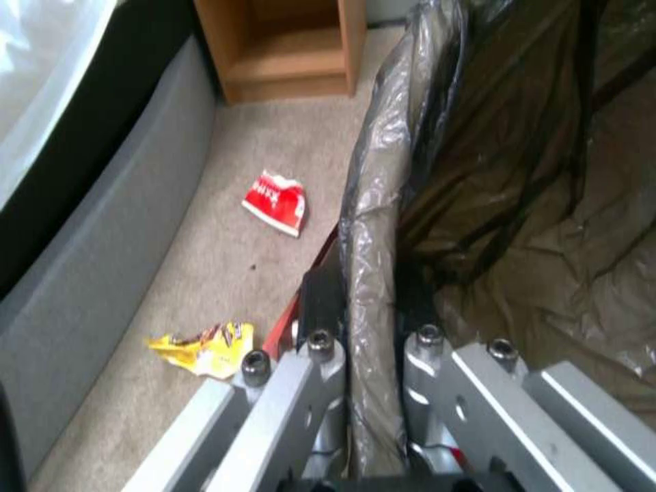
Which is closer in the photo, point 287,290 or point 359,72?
point 287,290

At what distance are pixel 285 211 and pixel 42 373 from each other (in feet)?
1.651

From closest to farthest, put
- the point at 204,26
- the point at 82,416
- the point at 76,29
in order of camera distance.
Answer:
the point at 76,29 → the point at 82,416 → the point at 204,26

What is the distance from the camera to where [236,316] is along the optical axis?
0.718 metres

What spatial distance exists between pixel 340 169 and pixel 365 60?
42.7 centimetres

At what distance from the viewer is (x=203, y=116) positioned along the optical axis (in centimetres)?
97.2

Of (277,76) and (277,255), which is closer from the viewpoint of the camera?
(277,255)

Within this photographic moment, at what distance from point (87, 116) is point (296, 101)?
0.622 metres

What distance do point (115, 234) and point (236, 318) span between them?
0.883 ft

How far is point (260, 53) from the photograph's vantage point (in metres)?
1.149

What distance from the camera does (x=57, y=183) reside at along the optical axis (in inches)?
22.30

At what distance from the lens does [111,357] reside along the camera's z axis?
70.2cm

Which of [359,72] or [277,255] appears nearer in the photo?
[277,255]

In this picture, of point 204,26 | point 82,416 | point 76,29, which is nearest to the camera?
point 76,29

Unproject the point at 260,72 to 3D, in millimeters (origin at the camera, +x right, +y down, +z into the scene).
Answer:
(-220, -432, 1086)

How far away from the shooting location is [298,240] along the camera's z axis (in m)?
0.790

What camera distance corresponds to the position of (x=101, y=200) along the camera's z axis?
0.640 meters

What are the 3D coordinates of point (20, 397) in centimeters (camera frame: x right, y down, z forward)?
(-50.0, 17.7, 54.5)

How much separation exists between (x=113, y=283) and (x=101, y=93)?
0.275 meters

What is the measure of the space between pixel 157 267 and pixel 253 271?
0.235m

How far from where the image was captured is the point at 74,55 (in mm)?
548

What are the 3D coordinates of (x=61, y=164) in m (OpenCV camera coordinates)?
(-0.453, -0.111, 0.569)

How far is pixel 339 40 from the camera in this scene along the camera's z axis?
1106 millimetres
